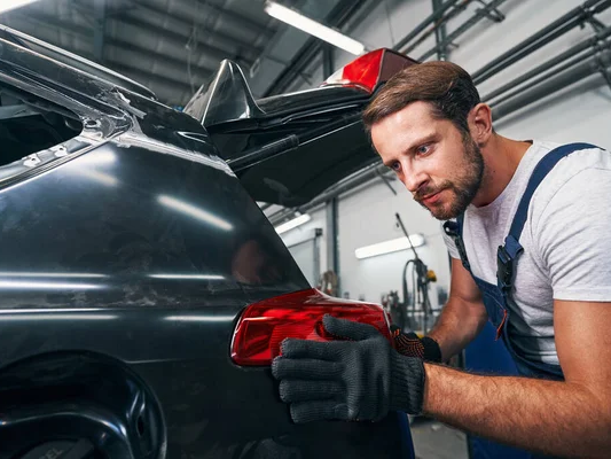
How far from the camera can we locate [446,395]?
0.75m

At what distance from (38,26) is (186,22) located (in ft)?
6.93

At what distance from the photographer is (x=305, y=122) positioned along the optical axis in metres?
1.08

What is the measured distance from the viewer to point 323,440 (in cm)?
60

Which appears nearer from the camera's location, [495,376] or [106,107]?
[106,107]

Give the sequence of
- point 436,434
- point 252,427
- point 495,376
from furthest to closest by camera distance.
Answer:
point 436,434 → point 495,376 → point 252,427

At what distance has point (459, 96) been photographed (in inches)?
44.0

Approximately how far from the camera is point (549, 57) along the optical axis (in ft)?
10.5

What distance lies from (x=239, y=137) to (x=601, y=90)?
130 inches

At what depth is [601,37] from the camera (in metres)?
2.64

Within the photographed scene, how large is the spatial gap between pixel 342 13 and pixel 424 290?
4.81 meters

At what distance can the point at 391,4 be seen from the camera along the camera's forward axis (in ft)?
17.2

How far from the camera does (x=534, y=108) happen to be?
337cm

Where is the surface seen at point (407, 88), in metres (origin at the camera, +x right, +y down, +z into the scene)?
(0.31, -0.43, 1.09)

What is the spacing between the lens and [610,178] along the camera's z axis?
0.87 metres

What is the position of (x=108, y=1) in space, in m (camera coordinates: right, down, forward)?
(-2.81, -3.24, 5.11)

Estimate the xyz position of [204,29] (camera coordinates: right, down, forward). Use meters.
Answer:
(-1.70, -3.36, 6.02)

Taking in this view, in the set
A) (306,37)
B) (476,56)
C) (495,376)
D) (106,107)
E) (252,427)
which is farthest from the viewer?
(306,37)

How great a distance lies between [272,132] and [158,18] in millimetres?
6005

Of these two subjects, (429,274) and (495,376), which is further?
(429,274)

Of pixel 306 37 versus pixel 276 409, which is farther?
pixel 306 37

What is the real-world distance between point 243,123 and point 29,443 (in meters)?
0.79

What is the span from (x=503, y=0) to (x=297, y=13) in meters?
2.18
